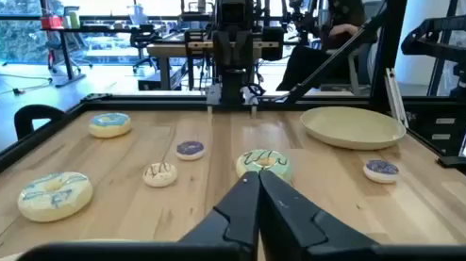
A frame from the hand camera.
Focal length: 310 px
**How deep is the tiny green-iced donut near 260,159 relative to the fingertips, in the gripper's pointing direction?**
I'd say 32 cm.

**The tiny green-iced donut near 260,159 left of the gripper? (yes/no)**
No

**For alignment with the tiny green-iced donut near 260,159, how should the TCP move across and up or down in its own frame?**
The gripper should go 3 cm to the right and 14 cm down.

